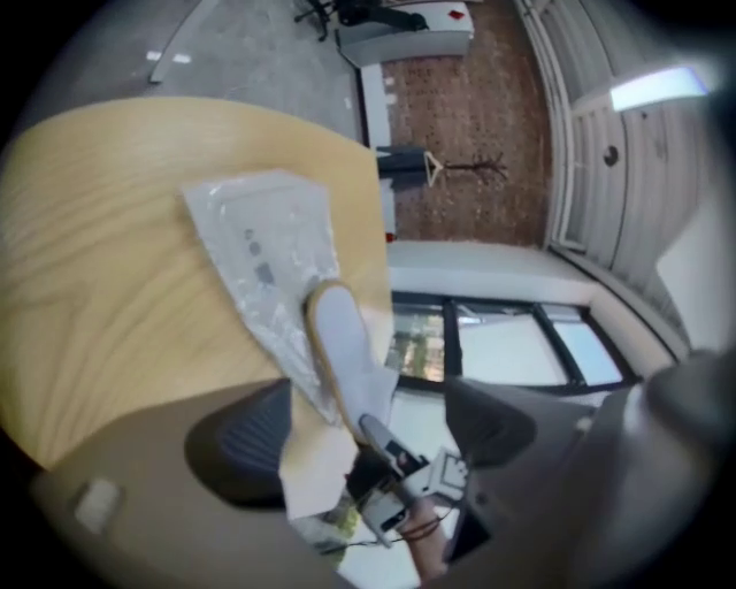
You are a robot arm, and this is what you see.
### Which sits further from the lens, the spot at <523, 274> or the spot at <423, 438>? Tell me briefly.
The farther one is the spot at <523, 274>.

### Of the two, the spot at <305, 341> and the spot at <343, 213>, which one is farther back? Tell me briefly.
My answer is the spot at <343, 213>.

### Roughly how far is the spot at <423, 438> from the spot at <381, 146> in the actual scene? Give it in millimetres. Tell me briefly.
I'd say 2617 mm.

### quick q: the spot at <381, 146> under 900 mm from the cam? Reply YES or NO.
NO

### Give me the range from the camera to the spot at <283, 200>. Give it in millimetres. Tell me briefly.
Estimated at 138 mm.

